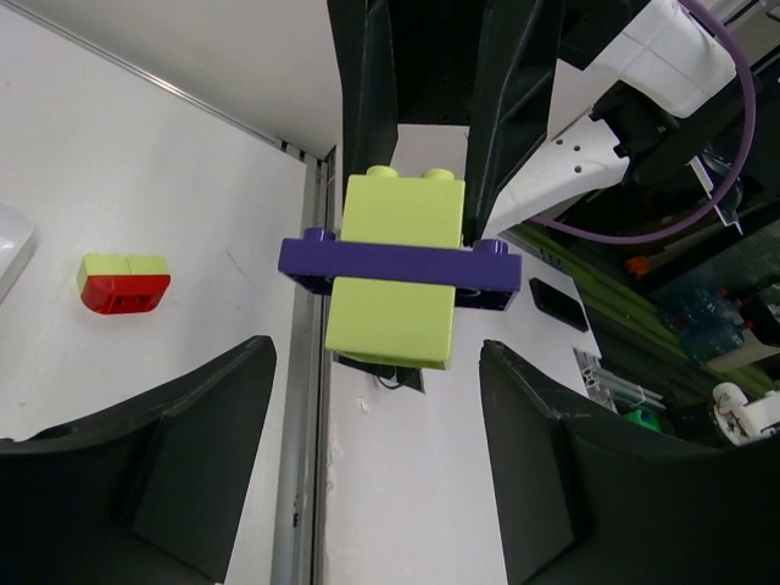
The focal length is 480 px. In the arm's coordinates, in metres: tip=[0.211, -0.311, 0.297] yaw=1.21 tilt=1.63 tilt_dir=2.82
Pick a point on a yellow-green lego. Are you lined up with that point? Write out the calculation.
Yellow-green lego: at (385, 322)
Going straight down, the gripper lands at: (370, 350)
Offset right in the picture ≈ -0.011 m, after correcting for the viewing angle (in raw pixels, the point is right of the landing spot)
Offset up in the picture ≈ -0.011 m, after correcting for the viewing angle (in raw pixels, the point is above the landing spot)
Picture right, in the arm's axes = (cos(yaw), sin(yaw)) = (cos(1.21), sin(1.21)) = (0.353, 0.936)
Picture up, in the arm's axes = (-sin(yaw), cos(yaw)) = (-0.936, 0.353)
Move = offset right × picture right + offset up × picture up = -0.011 × (0.353, 0.936) + (-0.011) × (-0.936, 0.353) = (0.006, -0.014) m
Goal = tip + move = (0.211, -0.311) + (0.006, -0.014) = (0.217, -0.325) m
Length of the move = √(0.006² + (-0.014)²) = 0.015 m
Lined up (within 0.02 m)? 0.015 < 0.02, so yes
